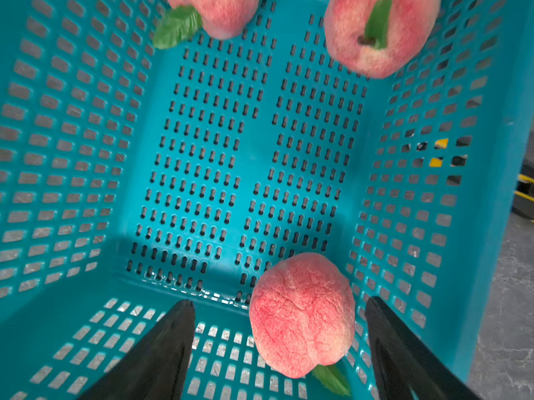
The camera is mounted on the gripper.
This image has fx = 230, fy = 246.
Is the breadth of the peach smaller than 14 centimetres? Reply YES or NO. YES
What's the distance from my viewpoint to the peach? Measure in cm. 14.3 centimetres
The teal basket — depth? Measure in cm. 14.8 centimetres
